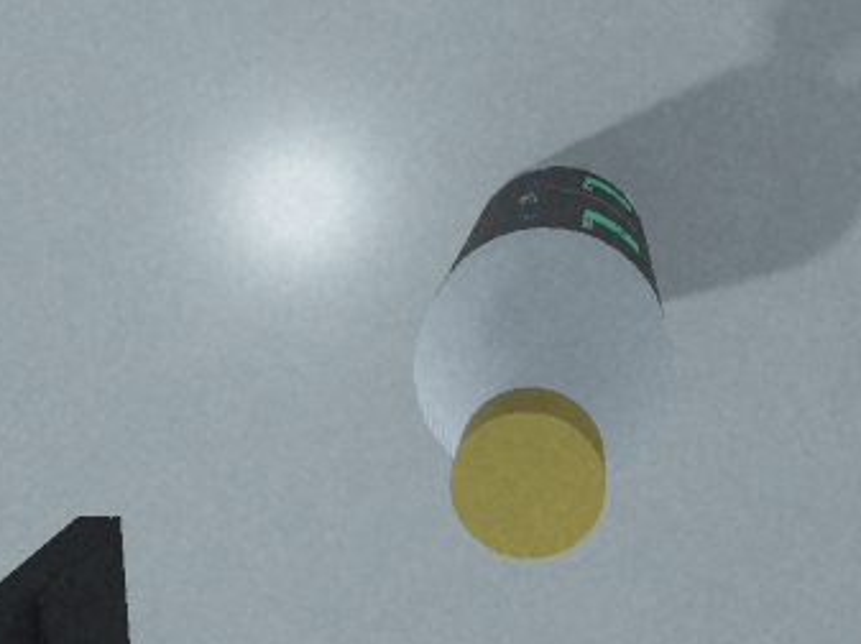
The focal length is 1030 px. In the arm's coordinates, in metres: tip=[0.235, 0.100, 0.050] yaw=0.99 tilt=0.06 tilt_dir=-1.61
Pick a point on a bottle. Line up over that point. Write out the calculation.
Bottle: at (545, 348)
Where the gripper would land: (524, 449)
Gap right in the picture: about 0.003 m
Gap up in the picture: about 0.009 m
Picture right, in the arm's axes = (cos(yaw), sin(yaw)) = (cos(0.99), sin(0.99)) = (0.549, 0.836)
Picture up, in the arm's axes = (-sin(yaw), cos(yaw)) = (-0.836, 0.549)
Move = gap right * picture right + gap up * picture up = 0.003 * (0.549, 0.836) + 0.009 * (-0.836, 0.549) = (-0.006, 0.007) m
Goal = tip + move = (0.235, 0.100) + (-0.006, 0.007) = (0.229, 0.107) m
Distance to move = sqrt((-0.006)^2 + 0.007^2) = 0.009 m
Lined up before the move (within 0.02 m)? 0.009 < 0.02, so yes
